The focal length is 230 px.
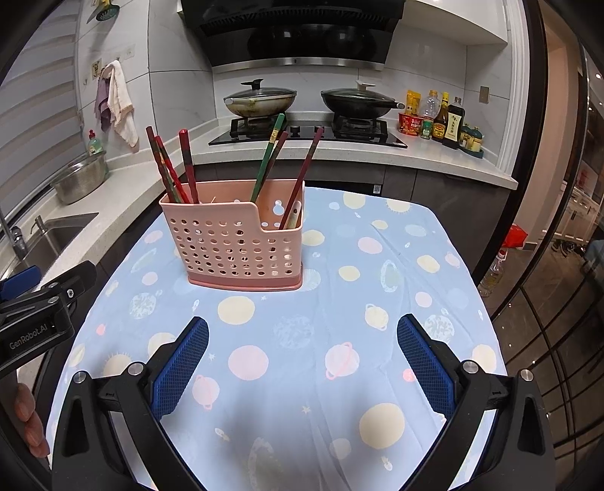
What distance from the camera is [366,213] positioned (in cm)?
49.3

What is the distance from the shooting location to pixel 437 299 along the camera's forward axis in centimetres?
31.9

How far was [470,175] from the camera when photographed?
2.222 ft

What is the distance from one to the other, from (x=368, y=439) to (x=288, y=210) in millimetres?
290

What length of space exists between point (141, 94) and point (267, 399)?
0.965 meters

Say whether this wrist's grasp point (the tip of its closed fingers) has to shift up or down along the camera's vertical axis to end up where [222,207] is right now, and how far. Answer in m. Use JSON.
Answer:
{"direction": "up", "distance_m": 0.088}

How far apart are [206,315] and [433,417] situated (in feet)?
1.051

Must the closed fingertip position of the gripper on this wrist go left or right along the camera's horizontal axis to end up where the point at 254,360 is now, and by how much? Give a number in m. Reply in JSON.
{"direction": "left", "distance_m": 0.060}

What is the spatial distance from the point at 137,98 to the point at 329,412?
1028mm

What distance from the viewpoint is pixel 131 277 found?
34.1cm

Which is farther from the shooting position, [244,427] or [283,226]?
[283,226]

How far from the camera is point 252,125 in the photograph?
35.05 inches

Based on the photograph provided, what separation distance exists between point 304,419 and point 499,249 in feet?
4.187

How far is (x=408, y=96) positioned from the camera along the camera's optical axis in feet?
3.128

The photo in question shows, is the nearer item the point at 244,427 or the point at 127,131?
the point at 244,427

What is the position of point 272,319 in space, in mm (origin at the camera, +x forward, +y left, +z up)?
(300, 41, -86)

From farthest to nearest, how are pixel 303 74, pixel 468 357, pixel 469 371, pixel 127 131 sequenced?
pixel 303 74 > pixel 127 131 > pixel 468 357 > pixel 469 371

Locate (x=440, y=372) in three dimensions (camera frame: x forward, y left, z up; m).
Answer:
(0.066, -0.050, -0.043)

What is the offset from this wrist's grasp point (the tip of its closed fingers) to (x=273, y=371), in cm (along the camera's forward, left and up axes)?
(11.5, 3.5, -9.9)

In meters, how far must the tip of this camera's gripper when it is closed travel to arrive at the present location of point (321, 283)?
0.220

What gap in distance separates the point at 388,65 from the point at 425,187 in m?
0.758

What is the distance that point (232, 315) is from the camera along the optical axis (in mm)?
302

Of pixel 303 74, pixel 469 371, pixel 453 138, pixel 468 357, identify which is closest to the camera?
pixel 469 371

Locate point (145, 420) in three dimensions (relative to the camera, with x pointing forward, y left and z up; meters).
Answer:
(0.042, 0.045, -0.047)

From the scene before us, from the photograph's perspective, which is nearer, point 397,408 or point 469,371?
point 469,371

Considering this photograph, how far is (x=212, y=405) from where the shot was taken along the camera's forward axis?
0.206 metres

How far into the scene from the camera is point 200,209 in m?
0.249
